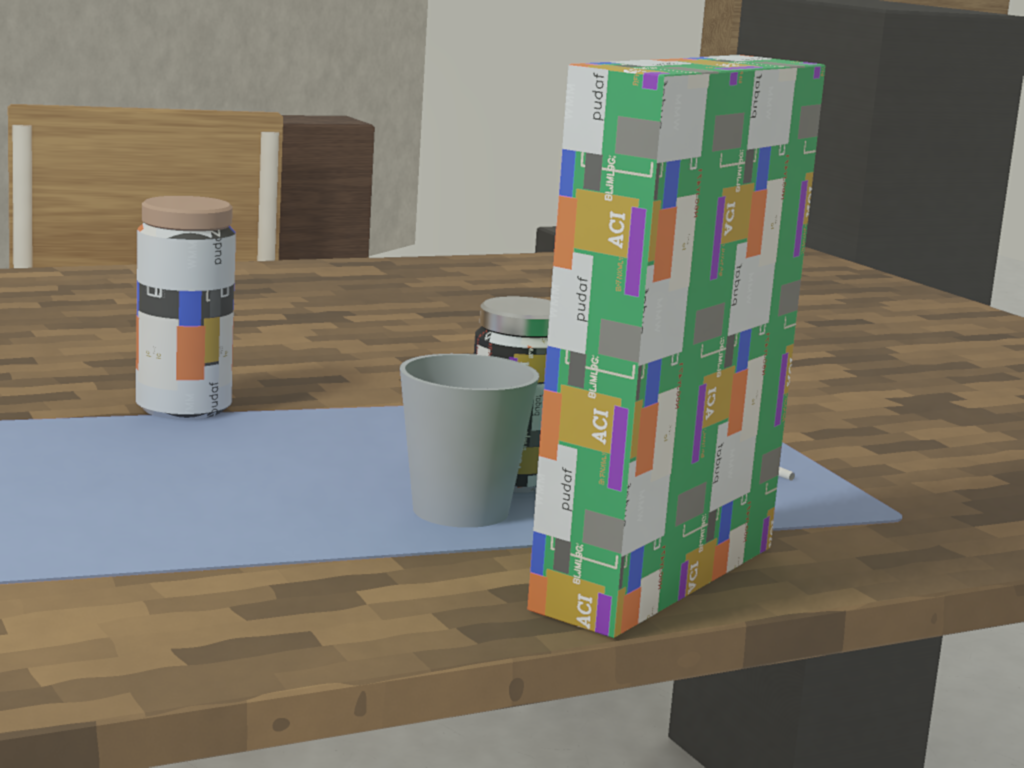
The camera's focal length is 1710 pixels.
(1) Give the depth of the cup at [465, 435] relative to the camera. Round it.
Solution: 102 centimeters.
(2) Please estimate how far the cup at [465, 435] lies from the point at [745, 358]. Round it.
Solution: 18 centimeters.
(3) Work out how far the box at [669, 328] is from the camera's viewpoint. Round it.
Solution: 88 centimeters.
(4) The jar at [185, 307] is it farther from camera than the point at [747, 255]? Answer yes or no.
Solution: Yes.
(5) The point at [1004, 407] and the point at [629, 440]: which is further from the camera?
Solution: The point at [1004, 407].
